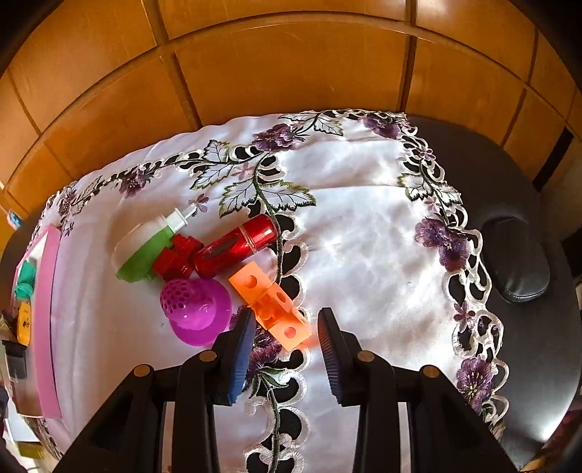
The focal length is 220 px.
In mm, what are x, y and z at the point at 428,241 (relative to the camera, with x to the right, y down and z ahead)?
(129, -12, 173)

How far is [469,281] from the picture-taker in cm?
14.9

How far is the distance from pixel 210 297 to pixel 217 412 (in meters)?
0.088

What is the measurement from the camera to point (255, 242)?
17.1 cm

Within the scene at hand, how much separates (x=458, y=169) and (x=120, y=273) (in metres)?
0.387

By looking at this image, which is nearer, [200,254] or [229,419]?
[229,419]

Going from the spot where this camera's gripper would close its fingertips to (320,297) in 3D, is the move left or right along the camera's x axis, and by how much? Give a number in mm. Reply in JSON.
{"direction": "right", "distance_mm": 24}

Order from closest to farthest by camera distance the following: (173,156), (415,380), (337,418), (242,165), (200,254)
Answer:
(415,380)
(337,418)
(200,254)
(242,165)
(173,156)

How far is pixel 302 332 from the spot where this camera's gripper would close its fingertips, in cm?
1.5

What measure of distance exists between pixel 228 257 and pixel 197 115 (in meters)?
0.317

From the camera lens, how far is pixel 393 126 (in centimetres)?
25.2

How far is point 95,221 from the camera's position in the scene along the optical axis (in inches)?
9.08

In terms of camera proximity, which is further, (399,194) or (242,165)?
(242,165)

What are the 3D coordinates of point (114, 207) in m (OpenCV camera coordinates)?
(-0.234, -0.064, 0.236)

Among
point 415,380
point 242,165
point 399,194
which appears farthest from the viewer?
point 242,165

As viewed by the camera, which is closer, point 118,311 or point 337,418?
point 337,418

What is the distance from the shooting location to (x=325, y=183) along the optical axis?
21.3 centimetres

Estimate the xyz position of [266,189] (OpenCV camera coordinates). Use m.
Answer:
(-0.020, -0.065, 0.217)

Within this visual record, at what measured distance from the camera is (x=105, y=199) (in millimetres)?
249

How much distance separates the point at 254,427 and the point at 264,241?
0.140m

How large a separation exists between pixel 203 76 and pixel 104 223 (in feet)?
0.880

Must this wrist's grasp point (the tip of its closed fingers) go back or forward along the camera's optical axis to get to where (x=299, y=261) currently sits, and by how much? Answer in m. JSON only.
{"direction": "forward", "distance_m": 0.048}

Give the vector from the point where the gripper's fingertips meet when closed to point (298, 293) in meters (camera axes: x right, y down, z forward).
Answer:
(0.008, -0.007, 0.036)

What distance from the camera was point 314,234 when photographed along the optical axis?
0.615 feet

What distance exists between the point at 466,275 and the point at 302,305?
0.150 meters

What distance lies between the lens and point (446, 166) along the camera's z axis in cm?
21.5

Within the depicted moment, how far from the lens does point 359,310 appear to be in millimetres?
154
